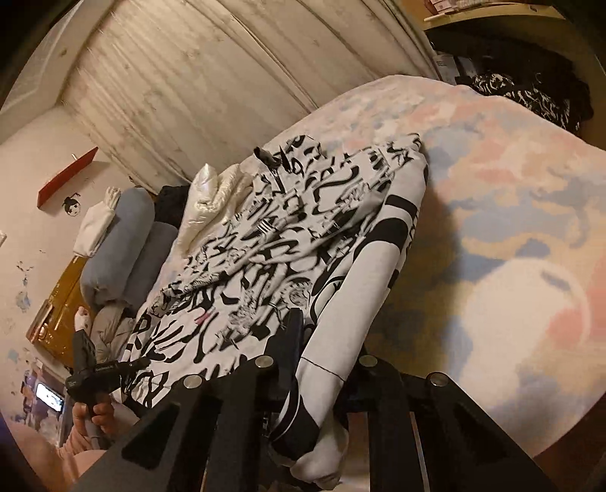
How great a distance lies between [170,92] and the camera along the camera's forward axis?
1.32 metres

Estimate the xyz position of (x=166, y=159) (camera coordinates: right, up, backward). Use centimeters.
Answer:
(-130.4, 89.7, -174.3)

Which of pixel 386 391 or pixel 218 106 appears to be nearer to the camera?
pixel 386 391

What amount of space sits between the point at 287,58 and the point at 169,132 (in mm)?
1177

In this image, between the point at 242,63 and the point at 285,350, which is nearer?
the point at 285,350

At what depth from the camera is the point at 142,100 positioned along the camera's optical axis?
1.30 meters

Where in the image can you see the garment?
(303, 246)

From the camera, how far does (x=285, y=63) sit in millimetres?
1282

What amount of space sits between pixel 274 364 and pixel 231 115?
1.97m

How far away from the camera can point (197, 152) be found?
1737mm

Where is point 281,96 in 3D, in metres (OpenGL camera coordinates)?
(-0.190, 1.217, -1.468)

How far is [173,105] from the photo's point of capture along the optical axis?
1.41 m

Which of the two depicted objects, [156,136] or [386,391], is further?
[156,136]

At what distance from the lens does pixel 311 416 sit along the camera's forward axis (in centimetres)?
6.3

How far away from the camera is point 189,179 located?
1901 millimetres

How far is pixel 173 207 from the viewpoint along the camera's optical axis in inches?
65.06

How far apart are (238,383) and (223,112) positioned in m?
1.99

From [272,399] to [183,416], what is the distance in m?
0.03
